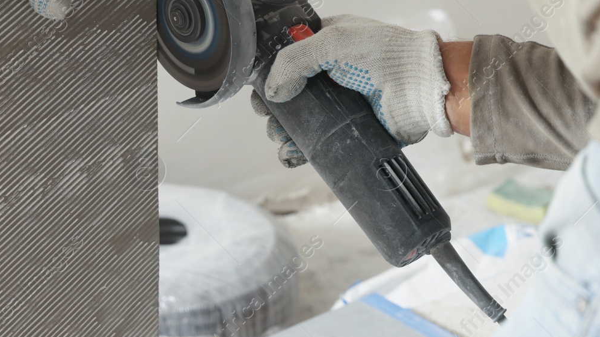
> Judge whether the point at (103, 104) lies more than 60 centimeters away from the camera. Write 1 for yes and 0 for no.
1
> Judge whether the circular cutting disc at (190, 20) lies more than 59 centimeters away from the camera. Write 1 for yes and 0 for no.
1
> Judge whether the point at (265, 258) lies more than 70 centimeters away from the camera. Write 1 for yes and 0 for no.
1
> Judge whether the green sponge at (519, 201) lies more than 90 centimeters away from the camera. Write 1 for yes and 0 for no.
1
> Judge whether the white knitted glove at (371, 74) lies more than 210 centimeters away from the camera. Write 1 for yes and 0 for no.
0
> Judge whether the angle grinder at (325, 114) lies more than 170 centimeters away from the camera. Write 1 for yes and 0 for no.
0
